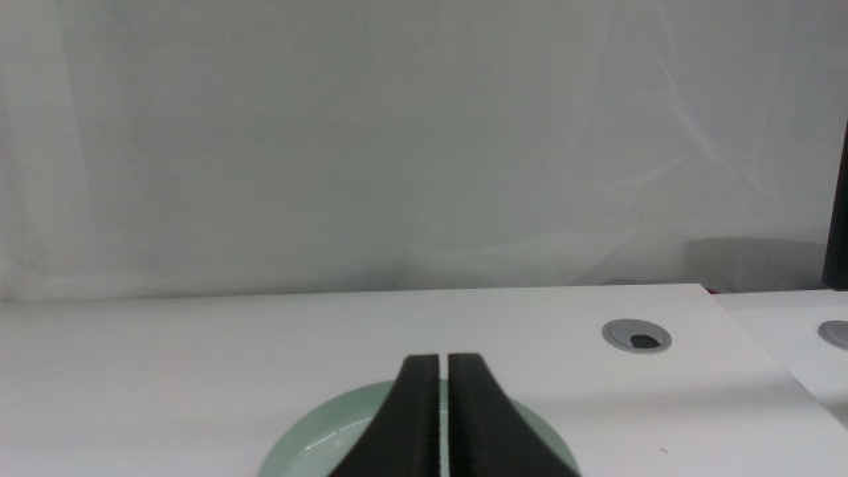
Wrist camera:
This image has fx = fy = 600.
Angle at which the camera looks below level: 21°
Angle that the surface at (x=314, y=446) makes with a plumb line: 81°
